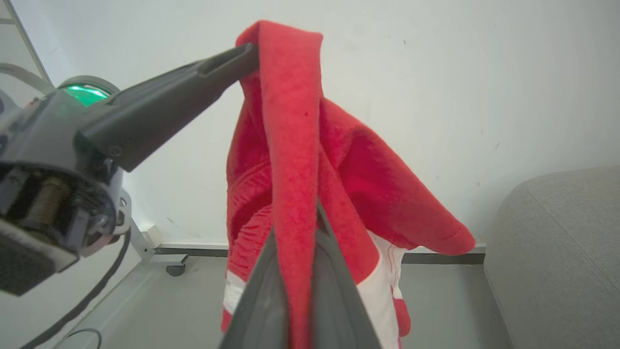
Query: farther from camera: the spot at <570, 294> than the castor seen at <174, 270>? Yes or no?
Result: no
Query: Tell me how far into the scene the spot at <316, 22> sits, measured from the camera. (Unit: cm) Leave out the unit.
Result: 47.9
Query: Which of these is closer to the viewer: the spot at <526, 68> or the spot at <224, 41>?
Result: spot at <526, 68>
Query: For this photo, is the spot at <562, 167> or the spot at <408, 276> closer to the camera?
Result: spot at <562, 167>
Query: In this picture, how far from the camera is the spot at <203, 237>? (Unit: cm) Leave out the unit.
Result: 88.1
Query: Length of the straight line joining the spot at <570, 294> and the castor seen at <174, 270>? (Unit: cm) Leave out the unit.
Result: 101.2
